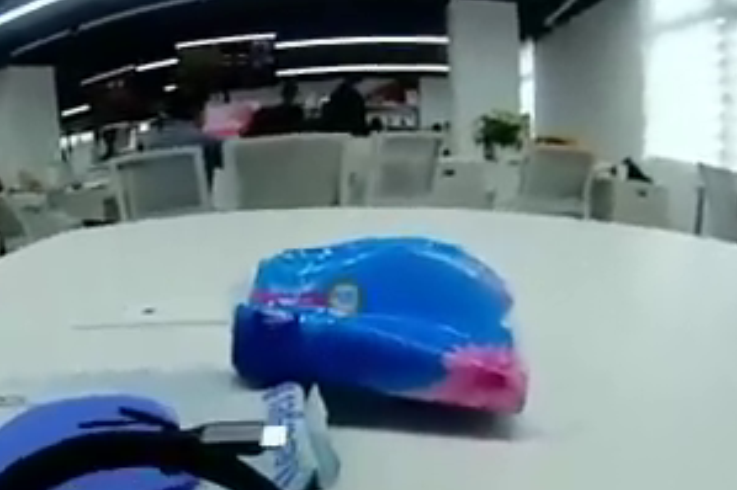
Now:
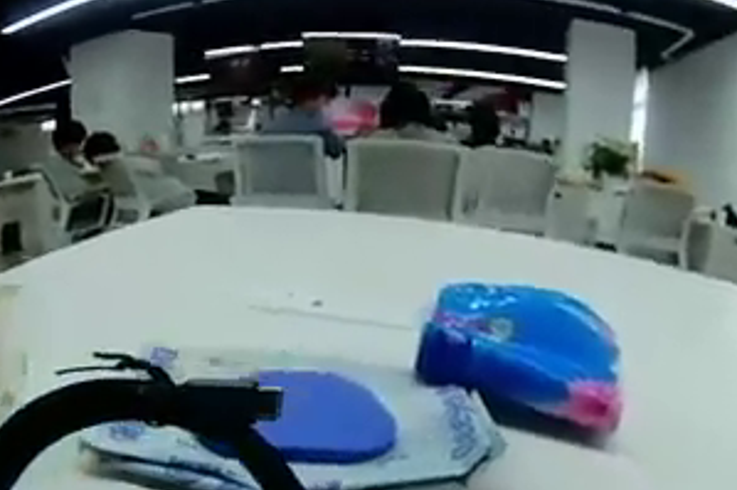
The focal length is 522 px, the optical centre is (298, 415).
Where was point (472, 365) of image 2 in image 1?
[302, 351]
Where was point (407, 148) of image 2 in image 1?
[286, 143]
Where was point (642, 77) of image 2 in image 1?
[527, 48]
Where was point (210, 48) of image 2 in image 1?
[91, 75]
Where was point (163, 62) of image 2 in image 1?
[47, 96]
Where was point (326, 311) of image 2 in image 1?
[160, 318]
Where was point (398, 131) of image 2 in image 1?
[276, 129]
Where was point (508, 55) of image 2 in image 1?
[389, 44]
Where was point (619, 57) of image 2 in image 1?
[502, 31]
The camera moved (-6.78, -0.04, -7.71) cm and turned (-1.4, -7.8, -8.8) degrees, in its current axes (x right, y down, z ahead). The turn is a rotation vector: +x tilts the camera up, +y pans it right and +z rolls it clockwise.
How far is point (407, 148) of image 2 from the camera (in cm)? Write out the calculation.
In image 1: (286, 143)
Lens distortion: too large to triangulate
Depth ≈ 175.2 cm
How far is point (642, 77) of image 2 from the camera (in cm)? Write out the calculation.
In image 1: (527, 48)
Lens distortion: too large to triangulate
Depth ≈ 394.0 cm
